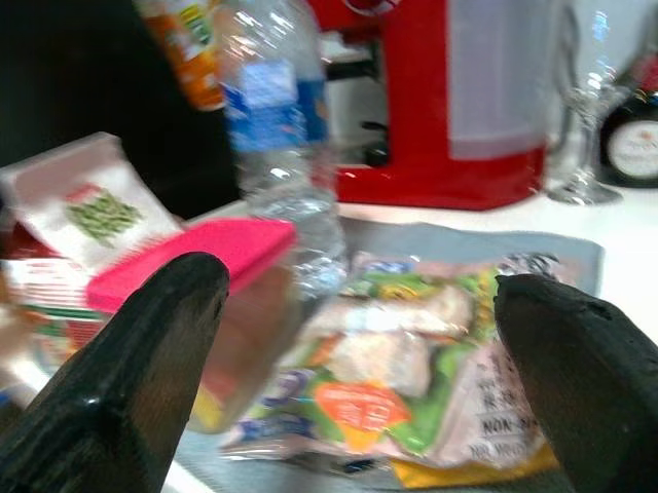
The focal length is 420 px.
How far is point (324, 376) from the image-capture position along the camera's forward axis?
6.15 inches

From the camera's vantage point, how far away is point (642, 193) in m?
0.399

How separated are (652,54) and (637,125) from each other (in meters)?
0.064

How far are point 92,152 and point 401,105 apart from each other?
290mm

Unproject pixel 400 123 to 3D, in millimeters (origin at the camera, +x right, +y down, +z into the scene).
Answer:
(74, -118, 418)

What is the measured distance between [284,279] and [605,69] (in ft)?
1.381

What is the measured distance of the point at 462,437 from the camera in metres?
0.117

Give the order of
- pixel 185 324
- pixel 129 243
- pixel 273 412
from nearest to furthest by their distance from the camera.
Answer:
pixel 185 324, pixel 273 412, pixel 129 243

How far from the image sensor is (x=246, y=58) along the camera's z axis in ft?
0.726

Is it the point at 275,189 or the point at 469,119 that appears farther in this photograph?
the point at 469,119

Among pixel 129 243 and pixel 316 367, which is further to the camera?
pixel 129 243

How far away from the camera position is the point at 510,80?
372mm

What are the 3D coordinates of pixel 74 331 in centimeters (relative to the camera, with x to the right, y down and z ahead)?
(-12.0, 4.3, 19.7)

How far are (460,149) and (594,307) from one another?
343mm

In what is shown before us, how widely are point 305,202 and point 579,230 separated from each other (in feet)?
0.780

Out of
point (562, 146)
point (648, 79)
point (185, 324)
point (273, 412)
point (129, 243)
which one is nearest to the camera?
point (185, 324)

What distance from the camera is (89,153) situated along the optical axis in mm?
214

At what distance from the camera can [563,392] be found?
0.074 m

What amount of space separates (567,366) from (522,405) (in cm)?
4.9

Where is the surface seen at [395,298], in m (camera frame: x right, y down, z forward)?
(0.033, 0.028, 0.204)

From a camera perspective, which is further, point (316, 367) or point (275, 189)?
point (275, 189)

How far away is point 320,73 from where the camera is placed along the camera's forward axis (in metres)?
0.235

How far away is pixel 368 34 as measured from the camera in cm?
41.5
